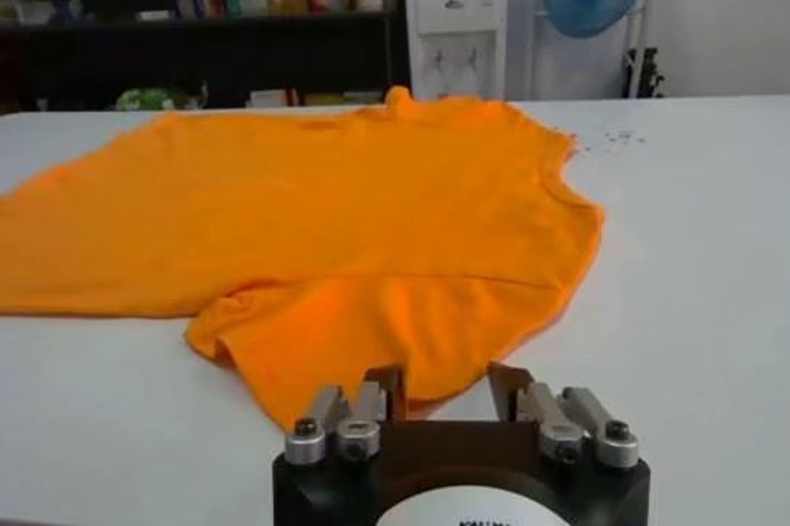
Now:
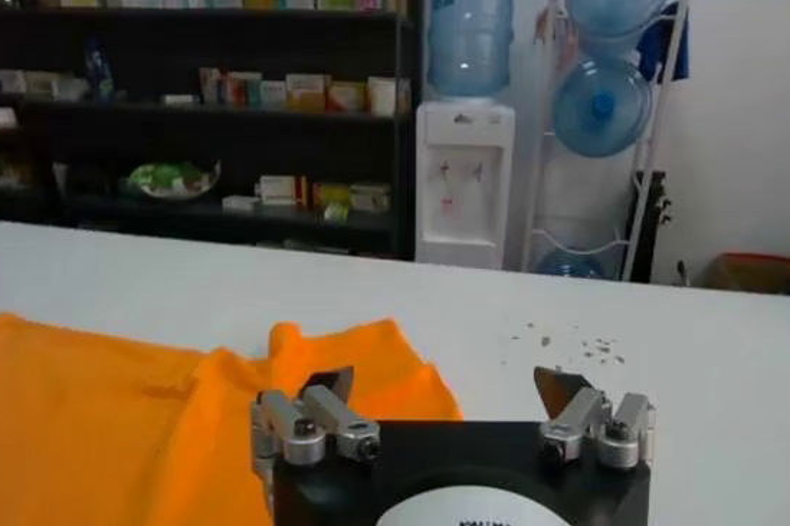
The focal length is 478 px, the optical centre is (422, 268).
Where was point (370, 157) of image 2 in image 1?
[360, 60]
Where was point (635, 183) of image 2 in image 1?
[628, 61]
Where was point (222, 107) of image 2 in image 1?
[201, 19]
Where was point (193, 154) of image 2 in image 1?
[178, 76]
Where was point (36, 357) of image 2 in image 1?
[114, 185]
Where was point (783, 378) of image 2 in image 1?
[785, 141]
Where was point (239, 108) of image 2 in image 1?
[219, 18]
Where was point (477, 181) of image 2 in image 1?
[472, 69]
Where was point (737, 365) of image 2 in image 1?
[744, 137]
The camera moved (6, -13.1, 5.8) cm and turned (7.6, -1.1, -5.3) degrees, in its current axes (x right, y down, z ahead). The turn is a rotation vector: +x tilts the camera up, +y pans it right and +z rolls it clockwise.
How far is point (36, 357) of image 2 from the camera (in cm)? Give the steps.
Match in image 1: (114, 185)
Lens distortion: small
Without the rotation = (114, 185) rotated by (-7.6, 1.1, 5.3) degrees = (138, 223)
Disparity in y = 223 - 357 = -134 px
Pixels from centre = 223 - 268 = -45 px
Depth = (focal length * move down - pixels from centre * move ahead) / disparity = (478 * (-13.1) - (-45) * 5.8) / (-134) = (-6261.8 - (-261)) / (-134) = -6000.8 / (-134) = 44.8 cm
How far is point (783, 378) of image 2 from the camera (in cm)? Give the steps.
Match in image 1: (785, 141)
Lens distortion: small
Without the rotation = (785, 141) rotated by (-7.6, 1.1, 5.3) degrees = (799, 239)
Disparity in y = 239 - 378 = -139 px
Pixels from centre = 239 - 268 = -29 px
Depth = (focal length * move down - pixels from centre * move ahead) / disparity = (478 * (-13.1) - (-29) * 5.8) / (-139) = (-6261.8 - (-168.2)) / (-139) = -6093.6 / (-139) = 43.8 cm
